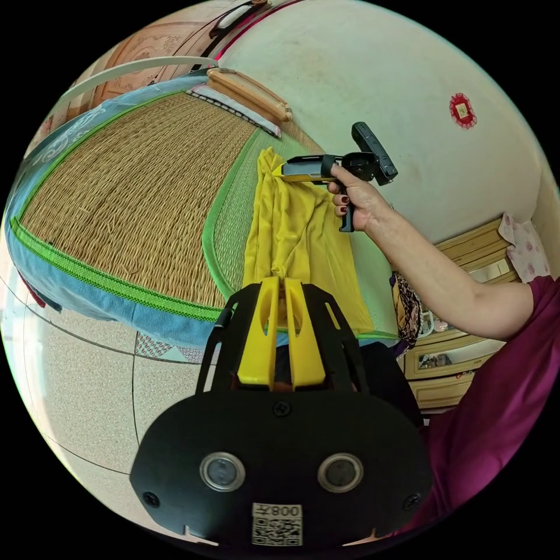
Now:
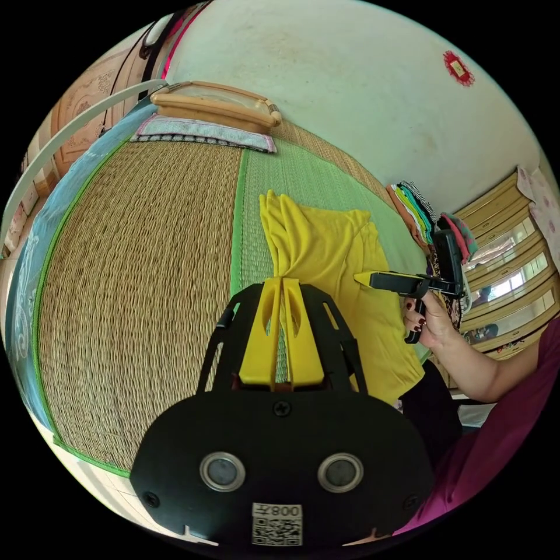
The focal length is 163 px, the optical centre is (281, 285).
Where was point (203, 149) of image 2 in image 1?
[230, 118]
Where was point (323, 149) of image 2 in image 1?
[318, 153]
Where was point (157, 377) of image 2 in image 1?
[155, 191]
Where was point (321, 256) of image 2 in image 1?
[291, 193]
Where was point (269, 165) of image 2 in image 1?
[271, 143]
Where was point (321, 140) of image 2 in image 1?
[318, 148]
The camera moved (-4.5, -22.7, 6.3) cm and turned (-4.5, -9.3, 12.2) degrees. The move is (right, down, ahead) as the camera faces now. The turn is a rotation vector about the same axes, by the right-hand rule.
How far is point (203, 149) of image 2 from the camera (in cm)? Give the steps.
In image 1: (230, 118)
Lens distortion: too large to triangulate
Depth ~ 29.5 cm
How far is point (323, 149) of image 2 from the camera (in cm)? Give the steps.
In image 1: (318, 153)
Lens distortion: too large to triangulate
Depth ~ 64.5 cm
